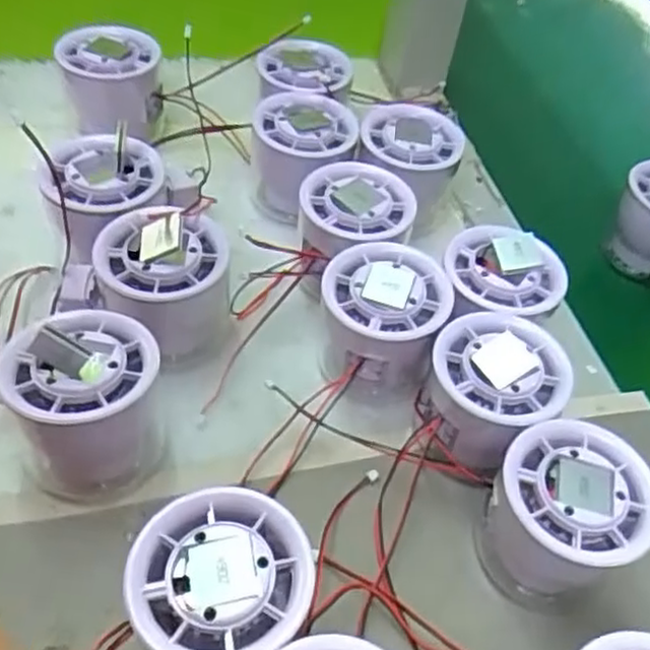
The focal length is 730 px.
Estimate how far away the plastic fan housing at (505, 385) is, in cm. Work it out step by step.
Edges: (437, 435), (550, 334)
Physical size ~ 6.6 cm
Size in the image = sqrt((550 - 437)**2 + (435 - 334)**2) = 152 px
Depth = focal length * physical size / size in the image = 730 * 6.6 / 152 = 31.7 cm
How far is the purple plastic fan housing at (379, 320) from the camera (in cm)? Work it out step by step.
Edges: (387, 242), (387, 400)
Physical size ~ 7.4 cm
Size in the image = 400 - 242 = 158 px
Depth = focal length * physical size / size in the image = 730 * 7.4 / 158 = 34.2 cm
